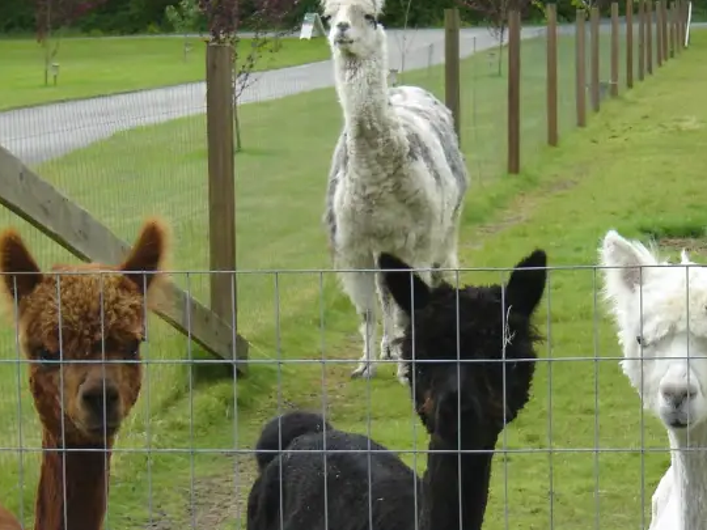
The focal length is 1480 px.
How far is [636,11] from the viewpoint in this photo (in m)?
32.3

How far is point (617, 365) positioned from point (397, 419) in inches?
59.2

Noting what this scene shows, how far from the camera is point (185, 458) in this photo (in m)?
7.05

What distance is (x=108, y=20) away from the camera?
55.5 metres

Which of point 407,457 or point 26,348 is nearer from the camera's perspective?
point 26,348

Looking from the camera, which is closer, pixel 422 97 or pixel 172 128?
pixel 172 128

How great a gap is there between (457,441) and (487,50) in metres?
19.4

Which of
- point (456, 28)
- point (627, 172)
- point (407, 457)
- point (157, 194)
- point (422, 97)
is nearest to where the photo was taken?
point (407, 457)

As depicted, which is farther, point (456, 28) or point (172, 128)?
point (456, 28)

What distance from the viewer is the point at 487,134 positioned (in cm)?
1616

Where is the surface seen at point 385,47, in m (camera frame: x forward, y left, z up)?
(9.29, -0.20, 1.37)

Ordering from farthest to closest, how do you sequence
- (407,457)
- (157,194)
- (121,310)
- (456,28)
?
(456,28) → (157,194) → (407,457) → (121,310)

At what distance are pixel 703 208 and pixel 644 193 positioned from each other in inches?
50.6

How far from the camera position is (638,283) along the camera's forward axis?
373 cm

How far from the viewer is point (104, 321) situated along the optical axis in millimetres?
3647

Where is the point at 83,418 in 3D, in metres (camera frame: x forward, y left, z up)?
(3.56, 0.64, -0.36)

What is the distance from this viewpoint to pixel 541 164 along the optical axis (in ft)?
56.3

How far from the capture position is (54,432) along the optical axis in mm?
3745

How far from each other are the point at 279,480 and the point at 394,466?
349 mm

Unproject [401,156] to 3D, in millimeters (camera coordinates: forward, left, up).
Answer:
(8875, -288, 655)

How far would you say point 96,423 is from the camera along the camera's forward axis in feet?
11.7

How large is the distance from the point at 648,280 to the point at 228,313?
188 inches

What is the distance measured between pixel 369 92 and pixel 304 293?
1.88 m
